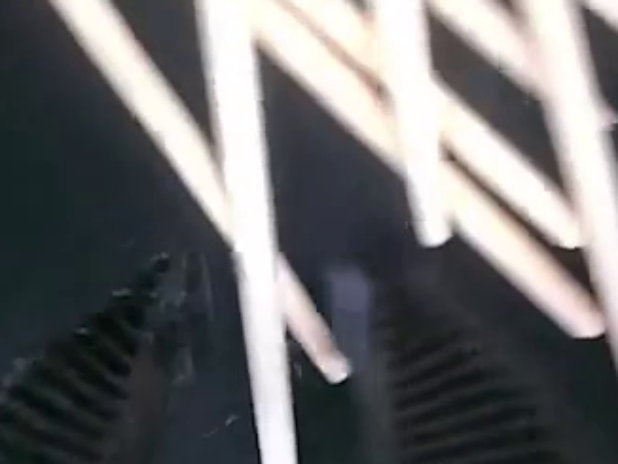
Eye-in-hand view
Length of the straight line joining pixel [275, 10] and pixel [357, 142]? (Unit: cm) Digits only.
2.3
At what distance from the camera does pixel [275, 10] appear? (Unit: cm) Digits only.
10.9
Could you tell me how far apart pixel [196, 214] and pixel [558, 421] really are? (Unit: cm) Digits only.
5.8
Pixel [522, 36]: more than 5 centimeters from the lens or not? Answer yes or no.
Yes
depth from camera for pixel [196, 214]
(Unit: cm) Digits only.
12.6
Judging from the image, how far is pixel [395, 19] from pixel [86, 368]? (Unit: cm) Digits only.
5.8
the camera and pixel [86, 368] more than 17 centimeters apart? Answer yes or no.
No
